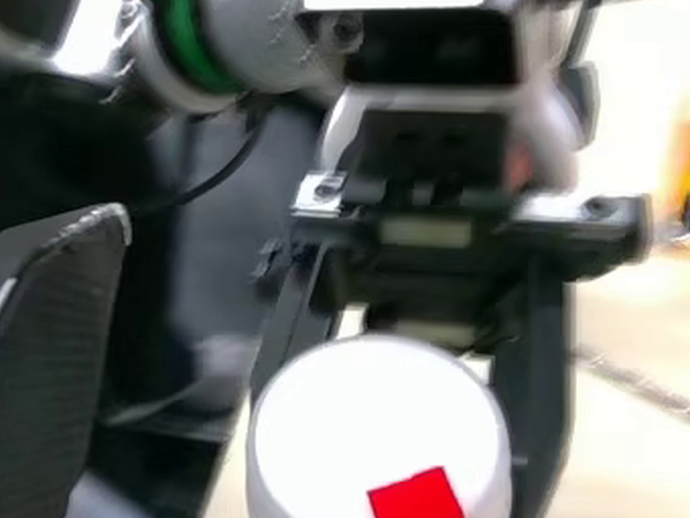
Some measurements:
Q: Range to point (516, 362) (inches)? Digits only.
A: 6.6
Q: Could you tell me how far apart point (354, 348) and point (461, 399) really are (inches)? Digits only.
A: 0.7
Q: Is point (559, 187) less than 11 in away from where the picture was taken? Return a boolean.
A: True
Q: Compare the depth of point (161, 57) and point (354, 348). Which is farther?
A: point (161, 57)
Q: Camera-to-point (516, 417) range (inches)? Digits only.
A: 6.2
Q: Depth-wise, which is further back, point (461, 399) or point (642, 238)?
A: point (642, 238)
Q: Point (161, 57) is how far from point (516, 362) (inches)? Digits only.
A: 7.7
